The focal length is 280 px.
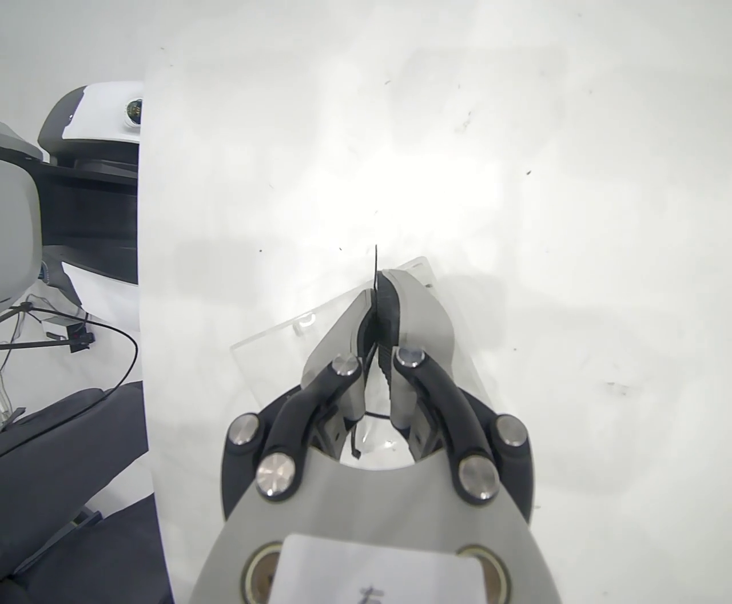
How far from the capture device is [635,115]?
10.1cm

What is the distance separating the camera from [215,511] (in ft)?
0.652

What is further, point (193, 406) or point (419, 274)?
point (193, 406)

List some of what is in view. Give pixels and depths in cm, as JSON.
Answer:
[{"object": "white bench", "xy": [515, 170], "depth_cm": 11.5}]

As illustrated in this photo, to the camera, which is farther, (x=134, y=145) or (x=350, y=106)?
(x=134, y=145)

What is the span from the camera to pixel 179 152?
0.155 m

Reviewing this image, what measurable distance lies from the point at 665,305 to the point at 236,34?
9.50 inches

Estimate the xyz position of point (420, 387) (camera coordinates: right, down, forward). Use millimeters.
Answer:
(13, 29, 80)

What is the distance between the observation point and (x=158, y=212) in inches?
6.53

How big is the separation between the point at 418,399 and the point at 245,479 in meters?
0.050

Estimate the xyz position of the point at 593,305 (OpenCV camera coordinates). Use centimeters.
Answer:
(9.2, 0.8, 11.5)

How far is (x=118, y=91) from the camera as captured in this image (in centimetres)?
52.2

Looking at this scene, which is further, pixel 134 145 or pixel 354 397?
pixel 134 145

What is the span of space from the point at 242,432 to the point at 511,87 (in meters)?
0.157

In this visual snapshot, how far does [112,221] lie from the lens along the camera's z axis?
0.575 meters

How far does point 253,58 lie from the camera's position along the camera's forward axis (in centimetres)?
13.5

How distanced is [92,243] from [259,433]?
824 mm

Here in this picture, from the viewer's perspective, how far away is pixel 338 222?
0.137 m
